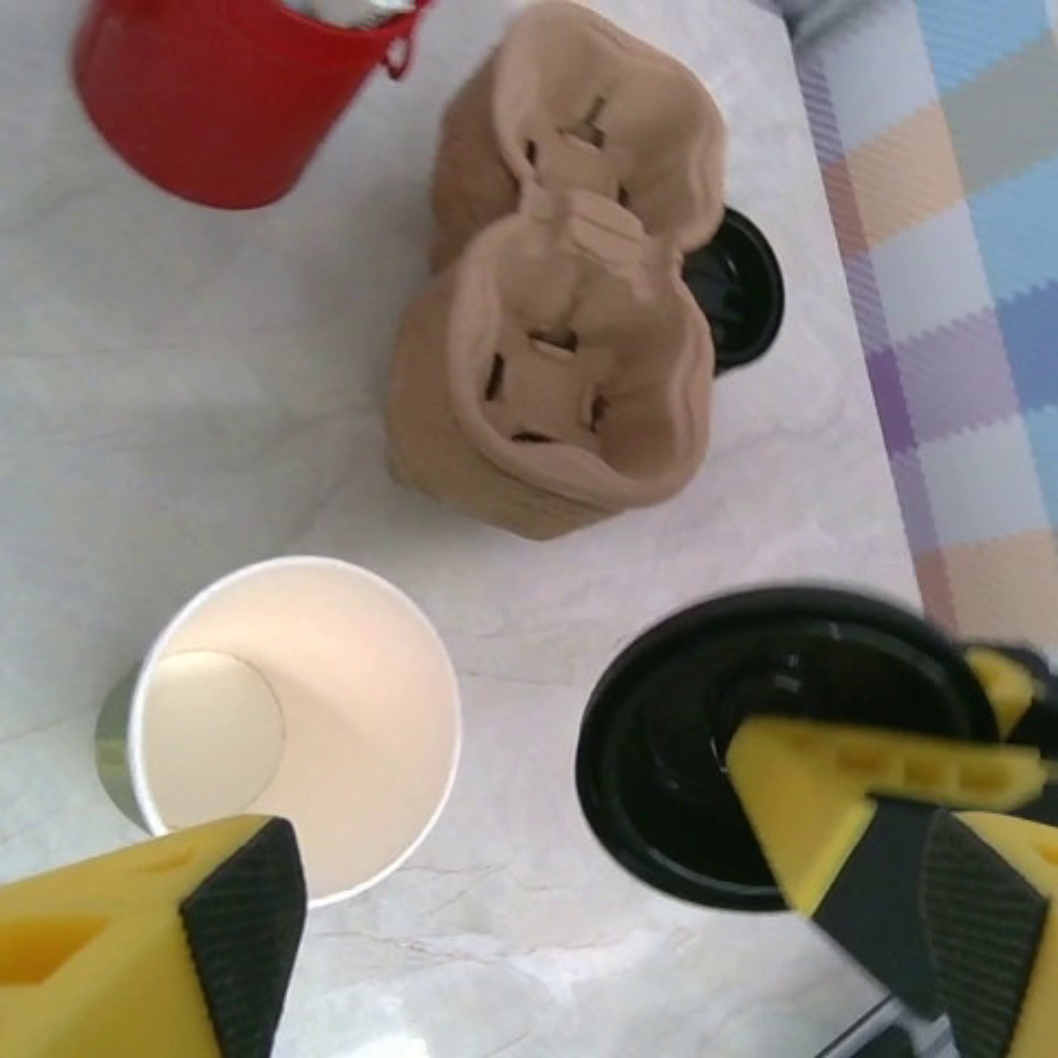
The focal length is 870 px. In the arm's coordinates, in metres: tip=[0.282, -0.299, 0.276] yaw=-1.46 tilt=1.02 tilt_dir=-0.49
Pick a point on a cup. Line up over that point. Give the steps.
Cup: at (296, 695)
Going straight down, the gripper lands at: (66, 836)
Error right in the picture ≈ 0.064 m
Error up in the picture ≈ 0.048 m
Picture right, in the arm's axes = (cos(yaw), sin(yaw)) = (cos(-1.46), sin(-1.46)) = (0.111, -0.994)
Picture up, in the arm's axes = (-sin(yaw), cos(yaw)) = (0.994, 0.111)
Move = error right * picture right + error up * picture up = 0.064 * (0.111, -0.994) + 0.048 * (0.994, 0.111) = (0.055, -0.058) m
New position = tip + move = (0.282, -0.299) + (0.055, -0.058) = (0.337, -0.357) m
Distance to move = sqrt(0.055^2 + (-0.058)^2) = 0.080 m
Lined up before the move (within 0.02 m)? 0.080 >= 0.02, so no
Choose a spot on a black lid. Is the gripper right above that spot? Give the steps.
Black lid: at (796, 651)
Going straight down, the gripper lands at: (66, 836)
Error right in the picture ≈ 0.085 m
Error up in the picture ≈ 0.037 m
Picture right, in the arm's axes = (cos(yaw), sin(yaw)) = (cos(-1.46), sin(-1.46)) = (0.111, -0.994)
Picture up, in the arm's axes = (-sin(yaw), cos(yaw)) = (0.994, 0.111)
Move = error right * picture right + error up * picture up = 0.085 * (0.111, -0.994) + 0.037 * (0.994, 0.111) = (0.046, -0.080) m
New position = tip + move = (0.282, -0.299) + (0.046, -0.080) = (0.328, -0.379) m
Distance to move = sqrt(0.046^2 + (-0.080)^2) = 0.092 m
Lined up (within 0.02 m)? 0.092 >= 0.02, so no
